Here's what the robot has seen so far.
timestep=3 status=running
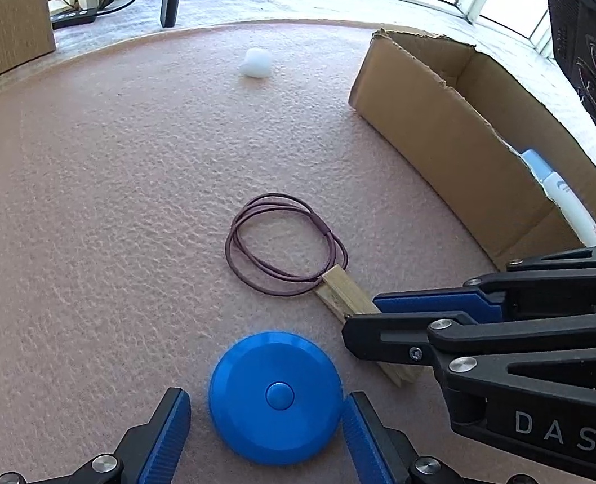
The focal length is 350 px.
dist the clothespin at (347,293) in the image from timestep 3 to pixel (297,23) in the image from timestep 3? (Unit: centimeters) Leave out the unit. 32
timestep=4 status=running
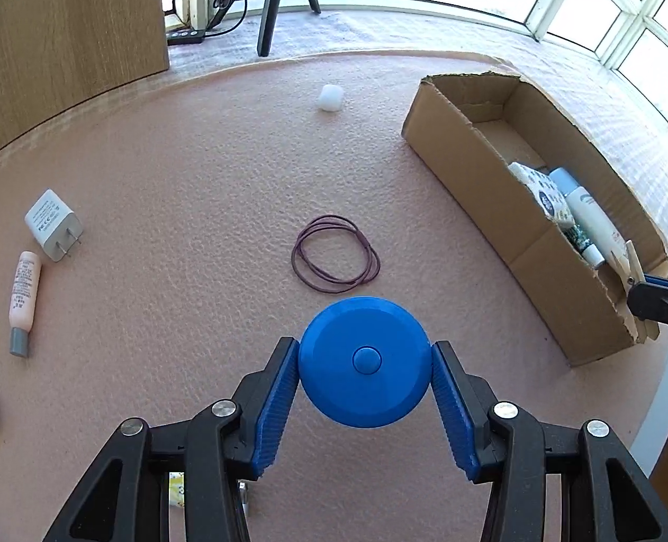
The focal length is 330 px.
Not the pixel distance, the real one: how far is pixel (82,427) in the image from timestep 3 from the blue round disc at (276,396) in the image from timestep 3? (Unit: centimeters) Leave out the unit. 8
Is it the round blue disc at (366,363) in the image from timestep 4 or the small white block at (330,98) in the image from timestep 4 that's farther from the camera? small white block
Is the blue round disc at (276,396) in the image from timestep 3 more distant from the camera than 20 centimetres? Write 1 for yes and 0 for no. 0
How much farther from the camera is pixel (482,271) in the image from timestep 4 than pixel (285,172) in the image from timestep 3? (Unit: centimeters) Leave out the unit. 3
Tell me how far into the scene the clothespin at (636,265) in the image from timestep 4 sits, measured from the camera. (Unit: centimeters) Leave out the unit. 12
